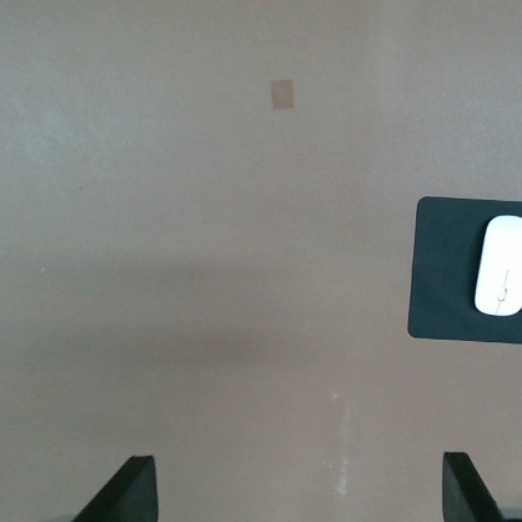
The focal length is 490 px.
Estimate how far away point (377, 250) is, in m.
0.552
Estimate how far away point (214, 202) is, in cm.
54.9
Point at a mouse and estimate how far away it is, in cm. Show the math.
Position in the image: (510, 237)
Edges: (498, 315), (515, 216)
Size in pixels = sqrt((515 - 498)^2 + (315 - 216)^2) = 100 px
Real size ≈ 11.0 cm
Depth = focal length * real size / size in pixels = 490 * 11.0 / 100 = 53.9 cm
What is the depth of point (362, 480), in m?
0.603
